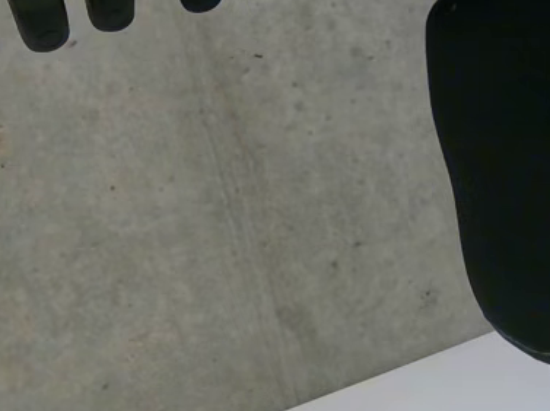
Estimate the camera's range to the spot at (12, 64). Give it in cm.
Roughly 62.4 cm from the viewpoint.
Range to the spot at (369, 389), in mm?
It's about 696 mm away.
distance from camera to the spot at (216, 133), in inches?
Approximately 27.1 in.
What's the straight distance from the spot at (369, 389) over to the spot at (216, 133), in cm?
They're about 36.1 cm apart.
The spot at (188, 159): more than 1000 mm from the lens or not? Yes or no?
no
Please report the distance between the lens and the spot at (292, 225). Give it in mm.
Close to 710 mm.
